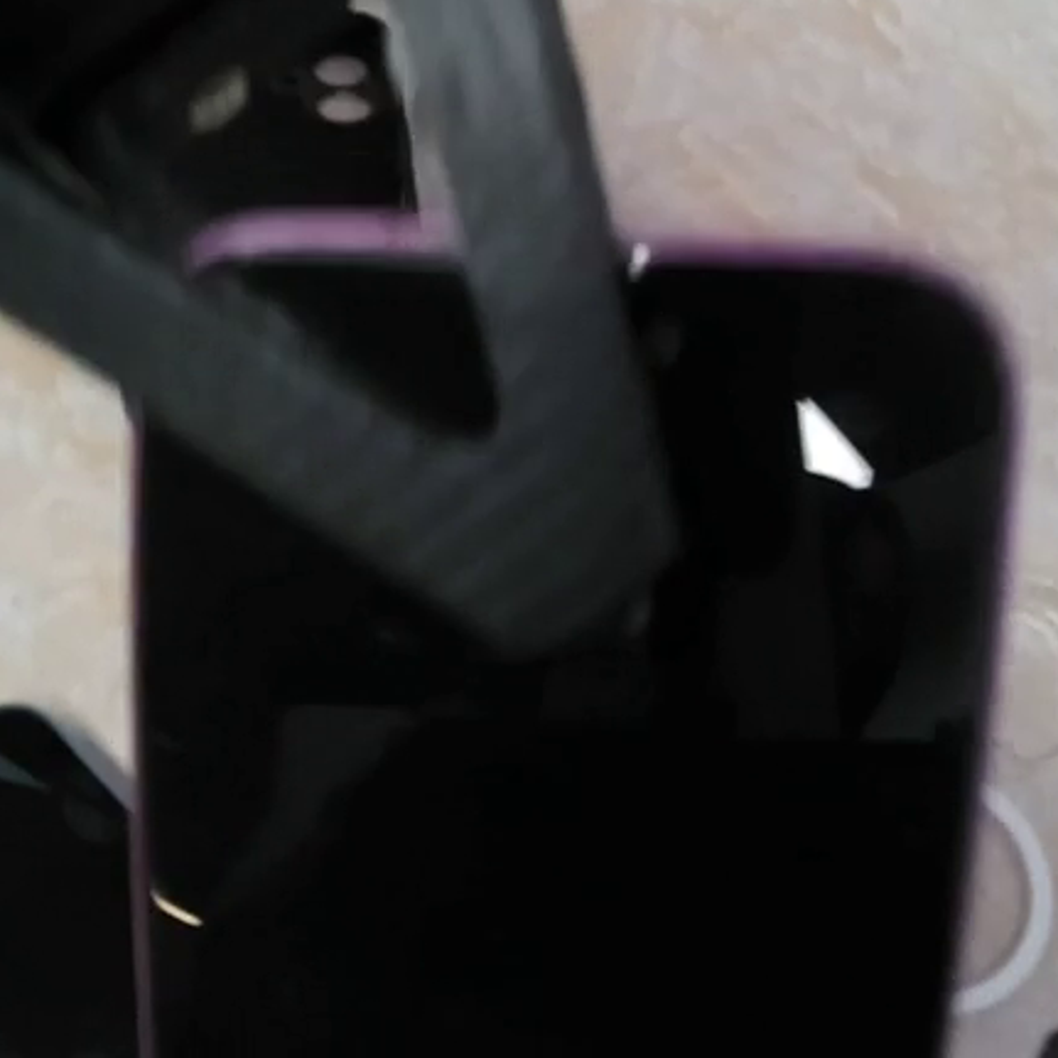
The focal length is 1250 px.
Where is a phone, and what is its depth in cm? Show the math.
Pixel: (683, 835)
Edges: (137, 649), (989, 652)
Size in the image = √((989 - 137)² + (652 - 649)²) = 852 px
Actual size ≈ 6.7 cm
Distance = focal length · actual size / size in the image = 1250 · 6.7 / 852 = 9.8 cm
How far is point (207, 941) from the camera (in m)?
0.099
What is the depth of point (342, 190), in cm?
33.3
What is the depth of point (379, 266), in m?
0.090
